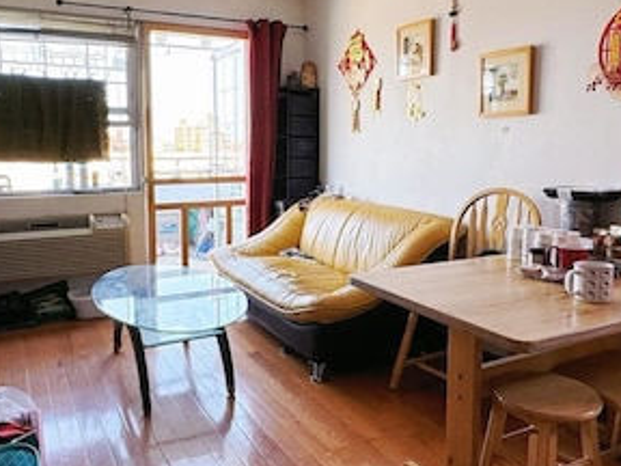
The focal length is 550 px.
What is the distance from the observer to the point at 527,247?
2.02 metres

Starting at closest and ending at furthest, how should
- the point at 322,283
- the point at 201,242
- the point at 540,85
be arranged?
the point at 540,85 < the point at 322,283 < the point at 201,242

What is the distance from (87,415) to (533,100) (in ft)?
8.25

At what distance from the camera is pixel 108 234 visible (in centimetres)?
392

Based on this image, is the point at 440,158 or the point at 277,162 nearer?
the point at 440,158

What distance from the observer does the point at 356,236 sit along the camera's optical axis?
351 centimetres

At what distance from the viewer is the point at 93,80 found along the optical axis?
3905mm

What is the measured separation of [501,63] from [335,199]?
1648 millimetres

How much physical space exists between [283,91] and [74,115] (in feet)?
5.08

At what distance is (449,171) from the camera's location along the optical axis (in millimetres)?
3219

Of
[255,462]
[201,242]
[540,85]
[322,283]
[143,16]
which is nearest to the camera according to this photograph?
[255,462]

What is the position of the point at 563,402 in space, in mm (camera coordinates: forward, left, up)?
(1556, -707, -468)

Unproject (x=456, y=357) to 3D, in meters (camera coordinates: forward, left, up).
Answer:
(1.73, -0.45, -0.38)

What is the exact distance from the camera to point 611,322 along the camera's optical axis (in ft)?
4.75

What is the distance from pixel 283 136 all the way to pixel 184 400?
94.0 inches

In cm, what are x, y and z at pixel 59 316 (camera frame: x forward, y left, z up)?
(375, 168, -55)

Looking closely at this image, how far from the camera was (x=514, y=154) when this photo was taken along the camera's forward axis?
2.77 m

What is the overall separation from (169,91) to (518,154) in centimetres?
269

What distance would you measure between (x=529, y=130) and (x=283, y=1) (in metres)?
2.56

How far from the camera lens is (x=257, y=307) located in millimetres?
3273

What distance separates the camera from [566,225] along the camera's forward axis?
2304 millimetres

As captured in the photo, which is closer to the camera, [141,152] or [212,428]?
[212,428]

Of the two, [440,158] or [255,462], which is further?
[440,158]
